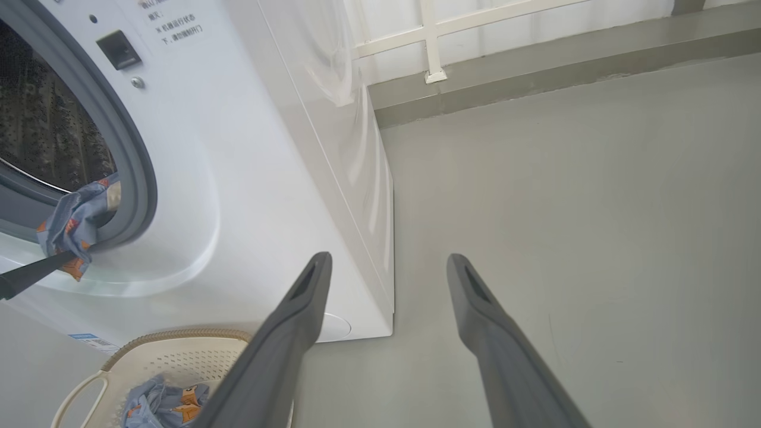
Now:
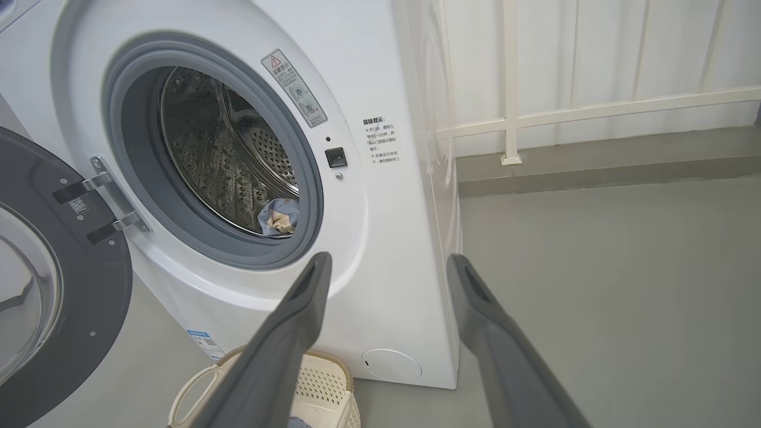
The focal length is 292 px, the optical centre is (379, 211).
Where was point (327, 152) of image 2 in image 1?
[101, 43]
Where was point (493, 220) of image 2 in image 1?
[422, 146]
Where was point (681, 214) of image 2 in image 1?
[607, 113]
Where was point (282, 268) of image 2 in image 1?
[132, 242]
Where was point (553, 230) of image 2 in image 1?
[483, 148]
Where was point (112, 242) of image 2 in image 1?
out of view
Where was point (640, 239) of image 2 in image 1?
[570, 144]
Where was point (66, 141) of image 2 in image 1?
out of view
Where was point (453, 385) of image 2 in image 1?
[388, 332]
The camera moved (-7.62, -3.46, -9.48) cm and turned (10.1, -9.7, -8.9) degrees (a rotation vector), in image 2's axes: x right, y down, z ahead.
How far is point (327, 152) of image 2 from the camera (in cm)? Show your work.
Same point in image 1: (101, 43)
Lens distortion: too large to triangulate
Depth by eye: about 32.4 cm
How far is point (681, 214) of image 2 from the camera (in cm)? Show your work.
Same point in image 1: (607, 113)
Lens distortion: too large to triangulate
Depth by eye: about 68.2 cm
